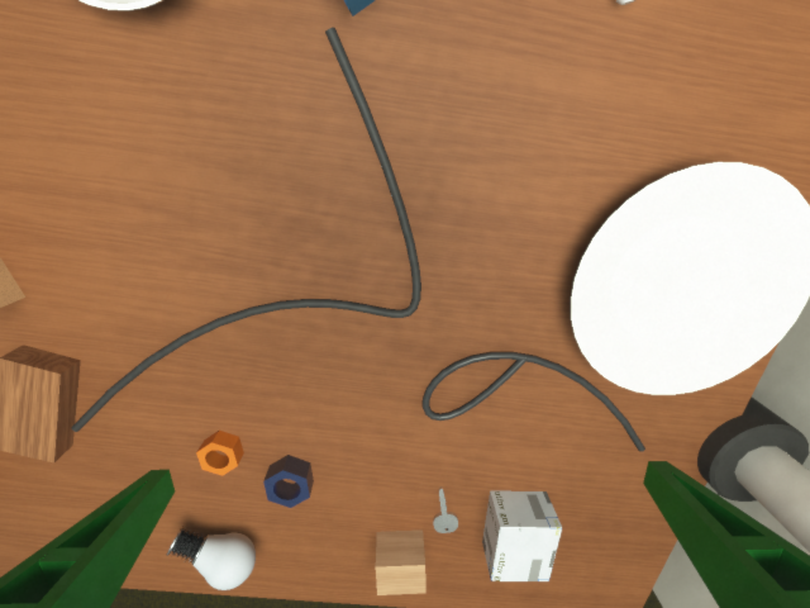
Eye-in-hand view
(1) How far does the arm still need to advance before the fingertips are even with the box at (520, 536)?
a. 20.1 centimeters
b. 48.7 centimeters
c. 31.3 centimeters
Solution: a
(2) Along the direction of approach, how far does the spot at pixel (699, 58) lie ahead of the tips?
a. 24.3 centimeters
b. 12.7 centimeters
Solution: a
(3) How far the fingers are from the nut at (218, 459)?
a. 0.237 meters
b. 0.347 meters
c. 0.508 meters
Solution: b
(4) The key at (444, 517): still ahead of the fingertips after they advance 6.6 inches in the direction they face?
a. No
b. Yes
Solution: b
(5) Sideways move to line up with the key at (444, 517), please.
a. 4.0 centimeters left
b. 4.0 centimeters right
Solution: b
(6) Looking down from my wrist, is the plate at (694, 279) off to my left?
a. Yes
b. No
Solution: b
